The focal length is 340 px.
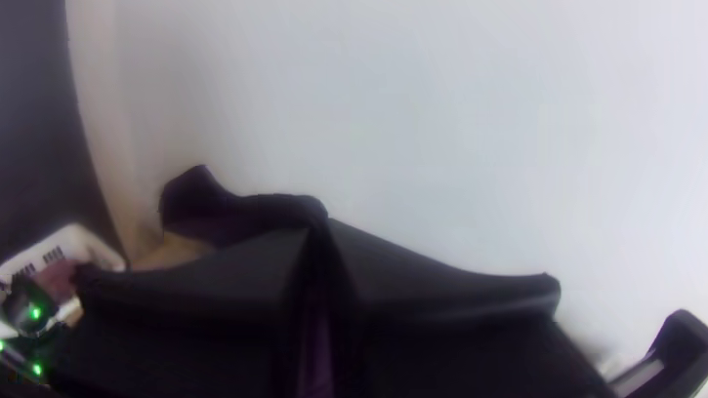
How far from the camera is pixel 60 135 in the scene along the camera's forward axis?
1102 mm

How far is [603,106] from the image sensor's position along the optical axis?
0.380 metres

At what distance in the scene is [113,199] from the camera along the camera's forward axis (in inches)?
52.18

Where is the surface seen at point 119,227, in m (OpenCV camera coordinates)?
(-1.217, 0.206, 1.458)

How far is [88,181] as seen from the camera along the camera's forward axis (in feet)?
4.314

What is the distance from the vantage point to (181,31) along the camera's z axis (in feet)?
2.101

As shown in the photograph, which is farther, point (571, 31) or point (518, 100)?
point (518, 100)

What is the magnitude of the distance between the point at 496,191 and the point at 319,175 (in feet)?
1.098

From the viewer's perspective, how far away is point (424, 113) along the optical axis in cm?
51.0

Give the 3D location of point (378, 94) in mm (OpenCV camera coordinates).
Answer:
(41, -169, 525)

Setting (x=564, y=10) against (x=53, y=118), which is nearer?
(x=564, y=10)

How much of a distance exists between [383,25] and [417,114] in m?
0.150

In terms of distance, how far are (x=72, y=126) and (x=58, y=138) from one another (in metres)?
0.098

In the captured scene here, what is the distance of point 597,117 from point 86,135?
1.822 m

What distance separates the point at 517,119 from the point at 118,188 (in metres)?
1.494

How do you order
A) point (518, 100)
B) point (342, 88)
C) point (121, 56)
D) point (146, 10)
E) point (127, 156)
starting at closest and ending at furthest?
point (518, 100) → point (342, 88) → point (146, 10) → point (121, 56) → point (127, 156)

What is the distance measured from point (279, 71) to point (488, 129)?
38.6cm

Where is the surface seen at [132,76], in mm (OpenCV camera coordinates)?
(-675, -351, 809)

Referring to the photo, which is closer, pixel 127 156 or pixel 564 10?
pixel 564 10

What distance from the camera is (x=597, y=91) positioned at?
37.4 centimetres

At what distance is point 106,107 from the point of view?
0.971 metres

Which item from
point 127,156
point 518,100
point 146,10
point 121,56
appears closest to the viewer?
point 518,100

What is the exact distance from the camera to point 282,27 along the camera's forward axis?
0.535 meters
